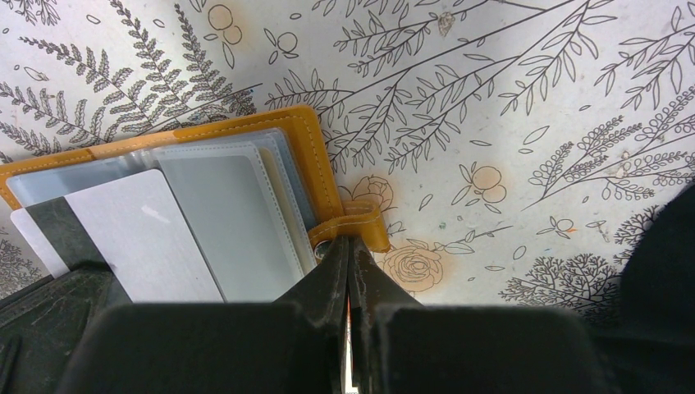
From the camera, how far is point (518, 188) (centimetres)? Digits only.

13.1

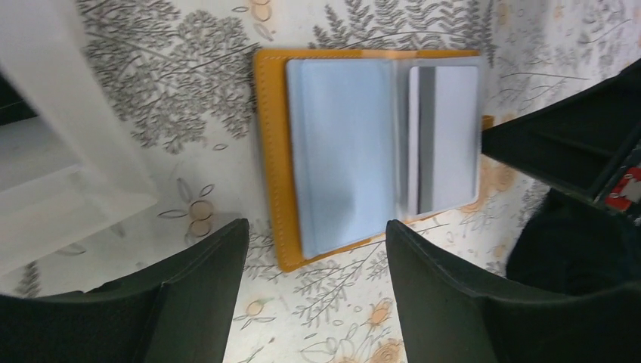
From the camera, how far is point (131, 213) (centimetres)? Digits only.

9.6

